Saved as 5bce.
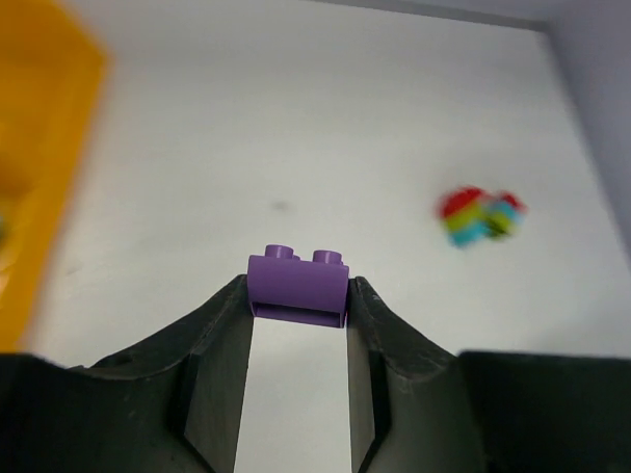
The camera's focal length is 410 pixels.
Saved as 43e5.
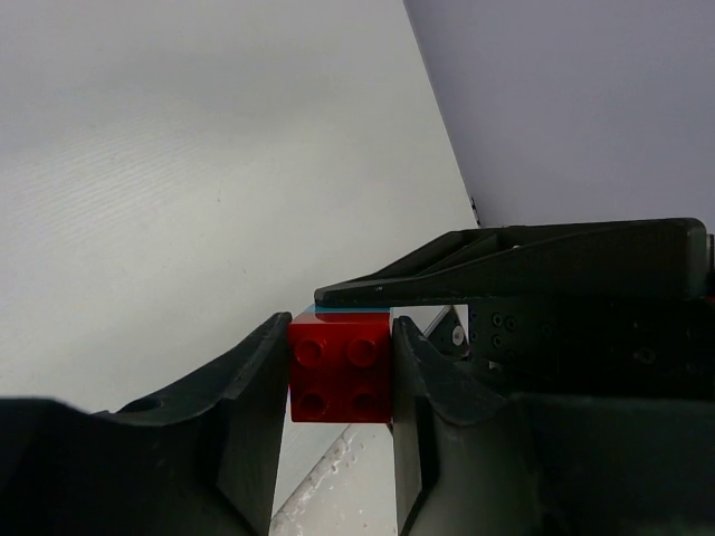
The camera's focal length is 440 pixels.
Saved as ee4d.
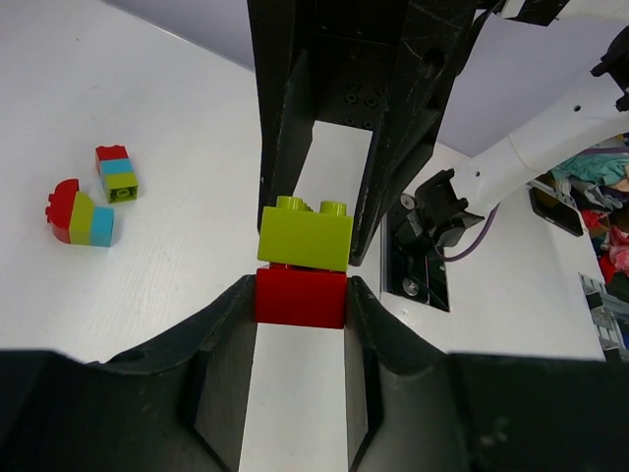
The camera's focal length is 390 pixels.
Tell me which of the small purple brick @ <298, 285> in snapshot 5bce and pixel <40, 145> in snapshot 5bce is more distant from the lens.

pixel <40, 145> in snapshot 5bce

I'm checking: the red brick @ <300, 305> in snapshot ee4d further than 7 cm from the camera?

yes

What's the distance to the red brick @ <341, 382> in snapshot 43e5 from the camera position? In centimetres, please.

13.5 cm

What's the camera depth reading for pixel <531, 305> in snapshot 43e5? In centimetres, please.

17.5 cm

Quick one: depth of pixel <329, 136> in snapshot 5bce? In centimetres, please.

46.2 cm

